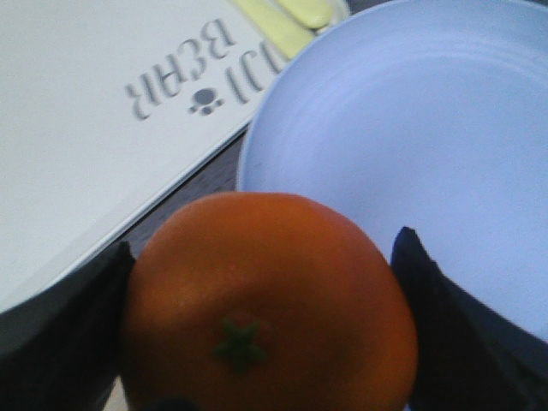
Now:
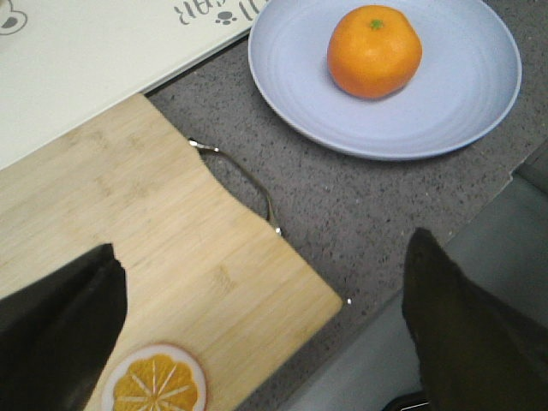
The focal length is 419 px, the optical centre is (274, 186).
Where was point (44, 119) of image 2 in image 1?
out of view
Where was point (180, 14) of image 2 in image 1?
[135, 100]
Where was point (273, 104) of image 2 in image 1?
hidden
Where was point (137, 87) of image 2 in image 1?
[65, 258]
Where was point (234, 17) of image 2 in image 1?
[218, 99]
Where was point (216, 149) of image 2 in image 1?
hidden
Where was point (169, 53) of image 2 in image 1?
[118, 178]
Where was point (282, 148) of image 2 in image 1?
hidden
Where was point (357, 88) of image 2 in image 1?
hidden
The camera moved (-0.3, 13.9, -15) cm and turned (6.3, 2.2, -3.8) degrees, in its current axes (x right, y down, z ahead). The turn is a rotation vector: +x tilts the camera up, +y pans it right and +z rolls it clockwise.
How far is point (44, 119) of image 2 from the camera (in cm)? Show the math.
Same point in image 1: out of view, so can't triangulate
Depth: about 35.5 cm
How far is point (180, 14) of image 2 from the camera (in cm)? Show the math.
Same point in image 1: (135, 100)
Lens distortion: small
Without the rotation = (135, 100) rotated by (-6.3, -2.2, 3.8) degrees = (124, 137)
Disparity in y = 137 - 14 = 123 px
Pixels from centre = 137 - 186 = -49 px
Depth = (focal length * move down - pixels from centre * move ahead) / disparity = (419 * 13.9 - (-49) * (-15)) / 123 = (5824.1 - 735) / 123 = 5089.1 / 123 = 41.4 cm
